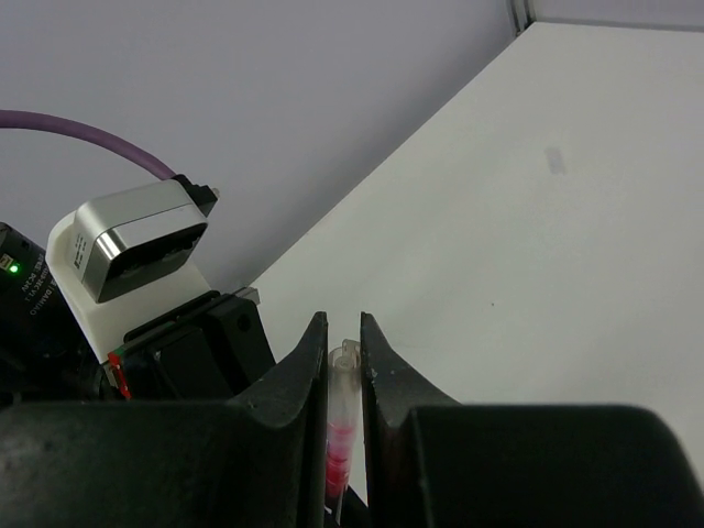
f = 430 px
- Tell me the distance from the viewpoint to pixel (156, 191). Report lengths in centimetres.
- I'd estimate 16.0 centimetres.
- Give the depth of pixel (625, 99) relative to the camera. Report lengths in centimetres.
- The depth is 52.1 centimetres.
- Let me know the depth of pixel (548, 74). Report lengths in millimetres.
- Somewhere near 615 millimetres.
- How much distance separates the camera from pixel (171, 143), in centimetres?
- 56.8 centimetres or so.
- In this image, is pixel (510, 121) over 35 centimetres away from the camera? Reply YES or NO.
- YES
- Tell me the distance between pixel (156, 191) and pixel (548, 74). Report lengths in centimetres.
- It's about 63.0 centimetres.
